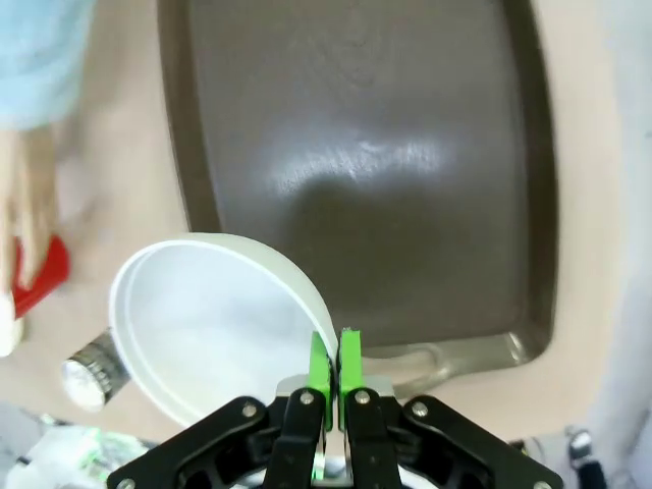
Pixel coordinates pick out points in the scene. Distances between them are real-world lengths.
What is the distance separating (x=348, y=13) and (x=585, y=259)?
276 millimetres

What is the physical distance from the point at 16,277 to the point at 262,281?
0.30 metres

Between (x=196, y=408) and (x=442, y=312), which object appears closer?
(x=196, y=408)

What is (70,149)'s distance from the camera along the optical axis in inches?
12.24

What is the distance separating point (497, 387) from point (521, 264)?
4.90 inches

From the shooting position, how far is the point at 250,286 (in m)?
0.16

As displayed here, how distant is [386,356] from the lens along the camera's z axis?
31.3 cm

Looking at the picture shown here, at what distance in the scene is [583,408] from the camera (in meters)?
0.30

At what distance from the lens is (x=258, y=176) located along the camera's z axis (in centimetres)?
28.6

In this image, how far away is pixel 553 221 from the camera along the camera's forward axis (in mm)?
237

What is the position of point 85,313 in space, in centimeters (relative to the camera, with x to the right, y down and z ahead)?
(-29.4, 7.2, 37.0)

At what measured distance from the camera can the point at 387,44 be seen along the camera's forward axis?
241 millimetres

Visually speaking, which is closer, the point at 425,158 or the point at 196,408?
the point at 196,408

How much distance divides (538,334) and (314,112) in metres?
0.25

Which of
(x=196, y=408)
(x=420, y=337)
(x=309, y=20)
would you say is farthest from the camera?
(x=420, y=337)

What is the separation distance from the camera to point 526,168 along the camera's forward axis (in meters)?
0.25

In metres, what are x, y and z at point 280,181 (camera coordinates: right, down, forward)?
(-0.040, -0.056, 0.285)

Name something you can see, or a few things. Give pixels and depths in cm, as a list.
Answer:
- pale grey-blue bowl [205, 317]: 17.3 cm
